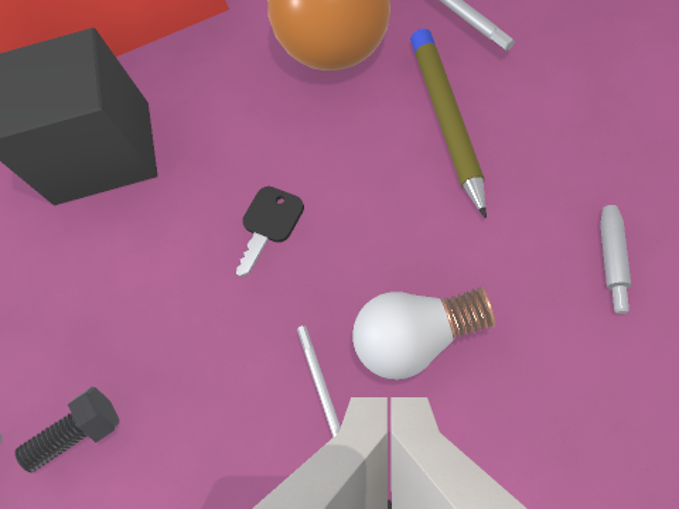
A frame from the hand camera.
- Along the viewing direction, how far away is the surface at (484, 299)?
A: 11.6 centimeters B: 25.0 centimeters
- B
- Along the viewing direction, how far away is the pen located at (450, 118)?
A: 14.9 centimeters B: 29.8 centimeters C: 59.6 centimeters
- B
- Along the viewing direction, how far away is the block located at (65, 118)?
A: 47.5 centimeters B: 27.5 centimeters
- B
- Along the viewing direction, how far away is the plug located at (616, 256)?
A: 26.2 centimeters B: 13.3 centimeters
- A
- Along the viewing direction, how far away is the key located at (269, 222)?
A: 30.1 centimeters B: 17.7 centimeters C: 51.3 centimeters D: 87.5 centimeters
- A
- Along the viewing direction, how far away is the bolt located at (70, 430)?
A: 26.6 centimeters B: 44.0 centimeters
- A
